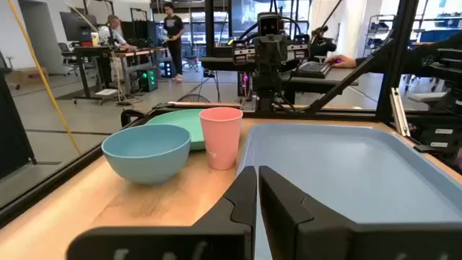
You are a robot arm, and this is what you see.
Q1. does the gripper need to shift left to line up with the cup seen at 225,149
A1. Yep

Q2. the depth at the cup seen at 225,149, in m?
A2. 0.448 m

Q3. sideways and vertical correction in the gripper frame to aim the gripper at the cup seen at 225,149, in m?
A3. Left 0.025 m, down 0.126 m

